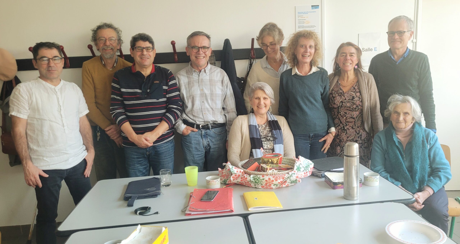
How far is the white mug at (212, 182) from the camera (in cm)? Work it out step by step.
Edge pixels: (205, 181), (220, 181)
Real size ≈ 8.0 cm
Size in the image = 220 - 205 = 15 px
Focal length ≈ 300 px
Distance = focal length * real size / size in the image = 300 * 8.0 / 15 = 160.0 cm
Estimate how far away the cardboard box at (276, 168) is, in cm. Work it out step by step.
Edge pixels: (260, 167), (293, 168)
Real size ≈ 18.8 cm
Size in the image = sqrt((293 - 260)^2 + (168 - 167)^2) = 33 px
Distance = focal length * real size / size in the image = 300 * 18.8 / 33 = 170.9 cm
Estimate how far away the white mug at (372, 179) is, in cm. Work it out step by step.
Edge pixels: (363, 179), (379, 179)
Real size ≈ 8.5 cm
Size in the image = 379 - 363 = 16 px
Distance = focal length * real size / size in the image = 300 * 8.5 / 16 = 159.4 cm
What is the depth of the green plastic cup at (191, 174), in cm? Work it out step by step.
Edge pixels: (191, 165), (192, 186)
Real size ≈ 11.7 cm
Size in the image = sqrt((192 - 191)^2 + (186 - 165)^2) = 21 px
Distance = focal length * real size / size in the image = 300 * 11.7 / 21 = 167.1 cm
